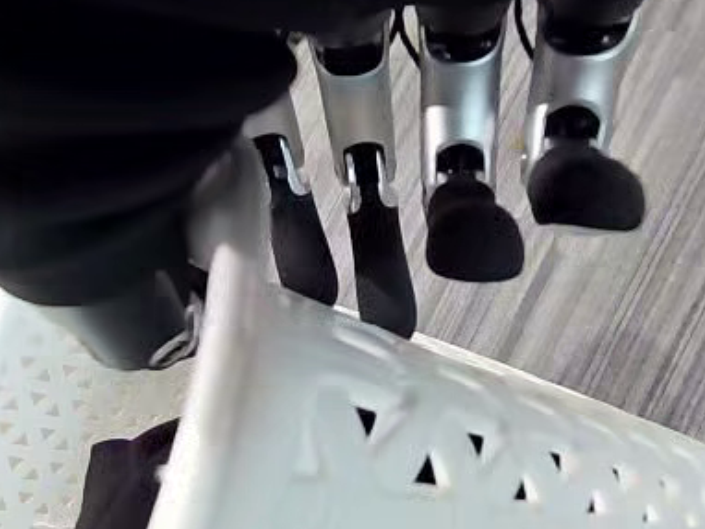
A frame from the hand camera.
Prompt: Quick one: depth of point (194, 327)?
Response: The z-distance from the camera to point (194, 327) is 99 mm.

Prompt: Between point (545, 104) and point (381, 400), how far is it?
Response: In the real scene, point (381, 400) and point (545, 104) are separated by 83 mm, point to point.

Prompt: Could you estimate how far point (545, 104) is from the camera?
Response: The z-distance from the camera to point (545, 104) is 132 mm.

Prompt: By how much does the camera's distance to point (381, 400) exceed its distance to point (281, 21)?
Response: From the camera, point (381, 400) is more distant than point (281, 21) by 25 mm.

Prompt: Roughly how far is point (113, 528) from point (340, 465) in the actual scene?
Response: The distance from point (113, 528) to point (340, 465) is 70 mm.

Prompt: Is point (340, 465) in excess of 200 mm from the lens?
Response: nope

